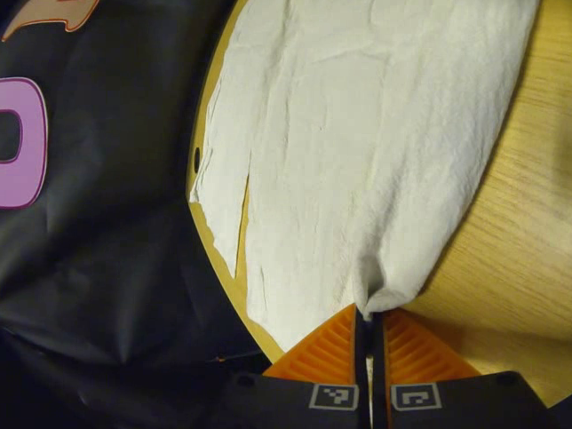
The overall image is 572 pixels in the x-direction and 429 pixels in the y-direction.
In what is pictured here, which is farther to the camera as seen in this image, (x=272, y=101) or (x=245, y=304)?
(x=245, y=304)

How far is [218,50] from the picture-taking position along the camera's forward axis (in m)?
0.541

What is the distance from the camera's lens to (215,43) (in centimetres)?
59.1

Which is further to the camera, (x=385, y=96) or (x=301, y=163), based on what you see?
(x=301, y=163)

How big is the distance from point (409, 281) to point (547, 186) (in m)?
0.075

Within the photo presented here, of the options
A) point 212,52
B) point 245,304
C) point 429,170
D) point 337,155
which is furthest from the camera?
point 212,52

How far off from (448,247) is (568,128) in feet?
0.237

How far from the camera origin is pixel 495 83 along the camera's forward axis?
0.070 meters

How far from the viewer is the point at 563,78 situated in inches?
1.89

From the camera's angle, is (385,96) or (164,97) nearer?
(385,96)

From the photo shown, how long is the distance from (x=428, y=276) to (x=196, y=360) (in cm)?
82.0

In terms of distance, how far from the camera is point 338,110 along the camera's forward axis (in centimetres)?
15.0

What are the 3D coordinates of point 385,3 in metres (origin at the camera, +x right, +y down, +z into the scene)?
(0.044, -0.133, 0.110)

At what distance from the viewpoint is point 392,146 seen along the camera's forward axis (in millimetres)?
115

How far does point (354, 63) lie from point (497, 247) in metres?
0.131

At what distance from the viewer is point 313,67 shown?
0.171 m

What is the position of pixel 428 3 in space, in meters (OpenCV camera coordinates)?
(0.058, -0.114, 0.086)

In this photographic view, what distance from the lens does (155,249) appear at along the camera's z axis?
714 millimetres

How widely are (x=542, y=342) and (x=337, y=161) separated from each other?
0.476 ft

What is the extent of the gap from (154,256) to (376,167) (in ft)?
2.389

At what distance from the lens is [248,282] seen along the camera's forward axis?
0.313 m

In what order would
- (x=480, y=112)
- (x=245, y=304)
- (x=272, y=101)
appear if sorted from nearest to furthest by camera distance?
(x=480, y=112) < (x=272, y=101) < (x=245, y=304)

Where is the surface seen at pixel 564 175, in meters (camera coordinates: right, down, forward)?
(0.086, -0.012, 0.057)
